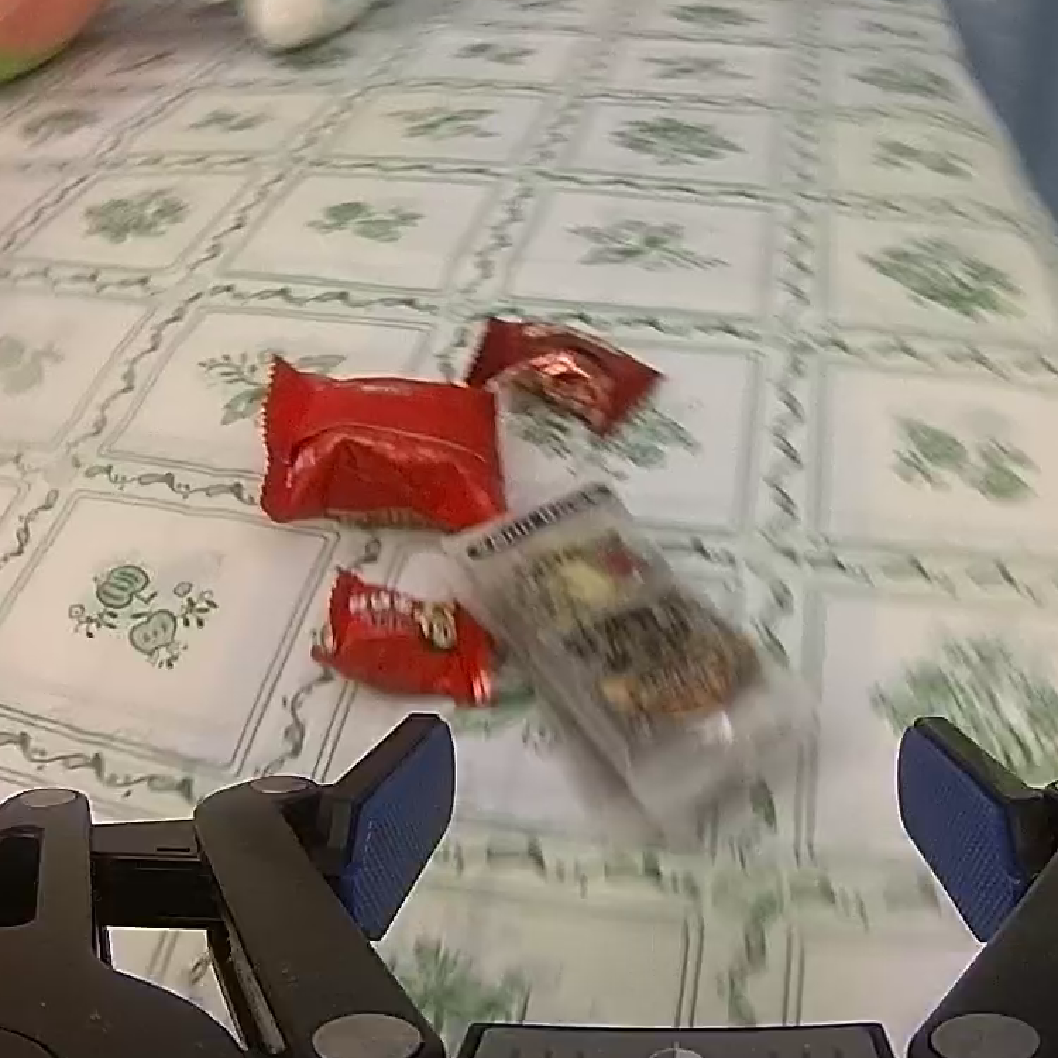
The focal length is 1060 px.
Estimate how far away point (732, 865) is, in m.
0.196
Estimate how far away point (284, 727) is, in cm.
21.4
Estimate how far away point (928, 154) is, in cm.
41.0
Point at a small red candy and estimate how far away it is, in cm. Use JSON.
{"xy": [405, 636], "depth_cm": 21.5}
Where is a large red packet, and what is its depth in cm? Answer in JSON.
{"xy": [382, 449], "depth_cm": 24.2}
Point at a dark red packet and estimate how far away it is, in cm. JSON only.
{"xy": [566, 368], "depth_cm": 28.3}
